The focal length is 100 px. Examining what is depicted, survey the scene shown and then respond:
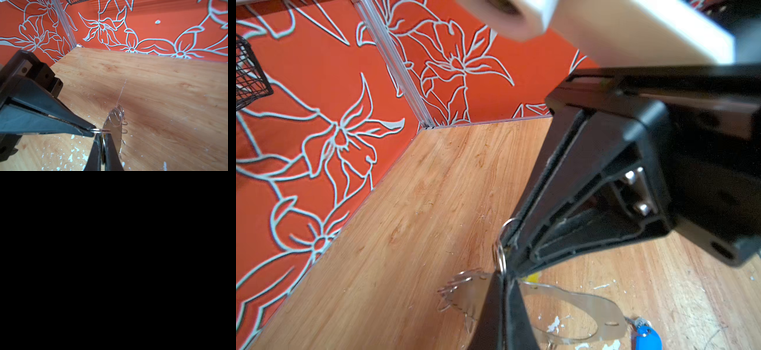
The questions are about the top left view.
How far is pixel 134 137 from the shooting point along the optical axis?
0.918ft

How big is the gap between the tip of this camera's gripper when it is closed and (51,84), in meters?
0.103

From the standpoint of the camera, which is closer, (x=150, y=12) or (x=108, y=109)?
(x=108, y=109)

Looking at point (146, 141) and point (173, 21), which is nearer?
point (146, 141)

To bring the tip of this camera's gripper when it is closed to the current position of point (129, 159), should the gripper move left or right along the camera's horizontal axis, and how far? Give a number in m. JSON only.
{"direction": "right", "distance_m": 0.049}

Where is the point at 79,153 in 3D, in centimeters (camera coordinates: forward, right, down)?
(26.9, -9.8, 18.0)

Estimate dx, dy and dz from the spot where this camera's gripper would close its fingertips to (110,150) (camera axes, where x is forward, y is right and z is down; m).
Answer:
(-0.024, 0.009, -0.004)

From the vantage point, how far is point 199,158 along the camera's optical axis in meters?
0.238

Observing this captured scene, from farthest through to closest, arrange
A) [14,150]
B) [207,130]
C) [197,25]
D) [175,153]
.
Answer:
[197,25] → [207,130] → [175,153] → [14,150]

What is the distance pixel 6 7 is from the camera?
411 mm

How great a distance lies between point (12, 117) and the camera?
2.75 inches

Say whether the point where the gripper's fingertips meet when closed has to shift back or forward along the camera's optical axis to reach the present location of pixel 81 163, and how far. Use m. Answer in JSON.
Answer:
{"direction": "forward", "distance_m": 0.158}

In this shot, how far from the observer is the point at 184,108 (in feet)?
1.033

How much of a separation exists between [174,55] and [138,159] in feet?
1.523

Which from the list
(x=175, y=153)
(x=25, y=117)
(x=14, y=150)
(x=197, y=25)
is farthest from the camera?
(x=197, y=25)

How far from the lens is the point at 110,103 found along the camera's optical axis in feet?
1.189

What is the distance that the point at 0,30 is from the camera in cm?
41.2

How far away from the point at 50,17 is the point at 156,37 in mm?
684

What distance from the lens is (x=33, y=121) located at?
7.4 centimetres

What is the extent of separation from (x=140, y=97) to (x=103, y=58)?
0.334m

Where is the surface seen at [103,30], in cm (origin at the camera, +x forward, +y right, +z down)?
(58.8, -6.7, -32.6)

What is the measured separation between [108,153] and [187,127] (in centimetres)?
29.4

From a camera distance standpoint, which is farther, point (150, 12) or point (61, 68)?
point (61, 68)

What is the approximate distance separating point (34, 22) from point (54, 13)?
0.155 metres

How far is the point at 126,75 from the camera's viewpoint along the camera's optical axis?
44.7 cm

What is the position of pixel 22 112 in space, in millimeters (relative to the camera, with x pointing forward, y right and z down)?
(73, -77, 21)
